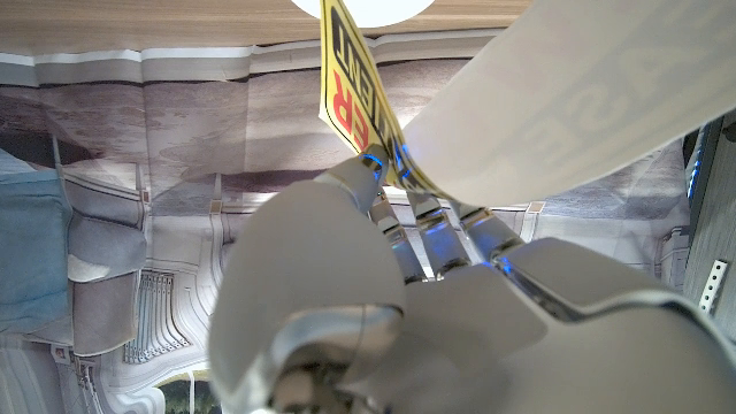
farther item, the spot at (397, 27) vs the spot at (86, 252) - The spot at (86, 252).
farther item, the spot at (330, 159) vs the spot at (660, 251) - The spot at (660, 251).
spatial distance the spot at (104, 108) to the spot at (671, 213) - 114.6 cm.
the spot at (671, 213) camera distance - 51.4 cm.
